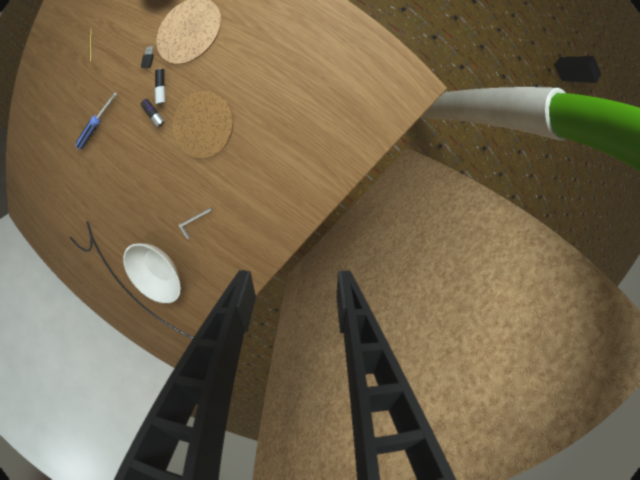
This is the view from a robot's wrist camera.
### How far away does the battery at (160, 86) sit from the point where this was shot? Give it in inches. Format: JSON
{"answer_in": 9.2}

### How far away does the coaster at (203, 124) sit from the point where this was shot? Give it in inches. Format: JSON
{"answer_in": 10.7}

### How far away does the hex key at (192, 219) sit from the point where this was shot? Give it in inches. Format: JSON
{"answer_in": 13.3}

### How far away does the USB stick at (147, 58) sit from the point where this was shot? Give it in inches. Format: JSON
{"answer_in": 8.4}

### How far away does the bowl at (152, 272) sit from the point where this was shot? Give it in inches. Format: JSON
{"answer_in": 15.5}

